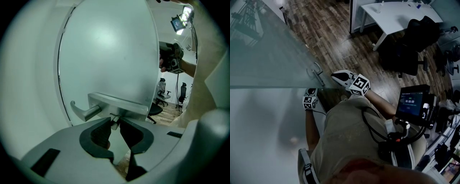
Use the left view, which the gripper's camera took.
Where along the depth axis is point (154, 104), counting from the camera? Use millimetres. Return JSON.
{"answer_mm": 1208}
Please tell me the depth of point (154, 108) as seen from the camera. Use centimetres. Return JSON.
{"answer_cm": 104.7}
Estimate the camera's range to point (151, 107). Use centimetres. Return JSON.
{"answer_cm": 108.8}
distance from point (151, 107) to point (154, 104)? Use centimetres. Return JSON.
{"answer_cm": 21.7}
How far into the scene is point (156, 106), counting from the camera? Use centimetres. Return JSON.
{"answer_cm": 115.8}
